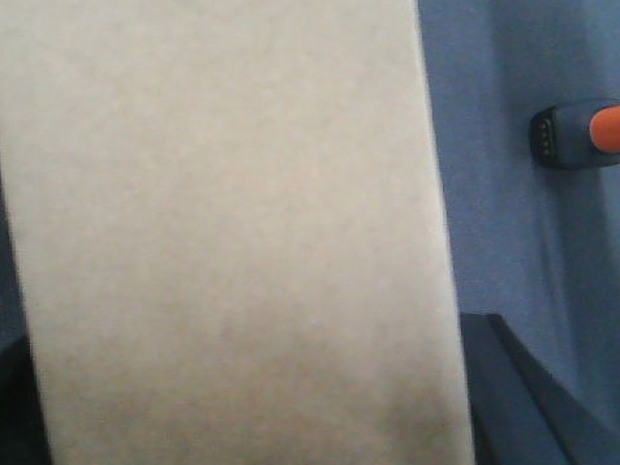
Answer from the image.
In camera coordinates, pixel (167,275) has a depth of 0.07 meters.
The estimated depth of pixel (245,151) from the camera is 0.07 meters.
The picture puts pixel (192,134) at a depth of 0.07 meters.
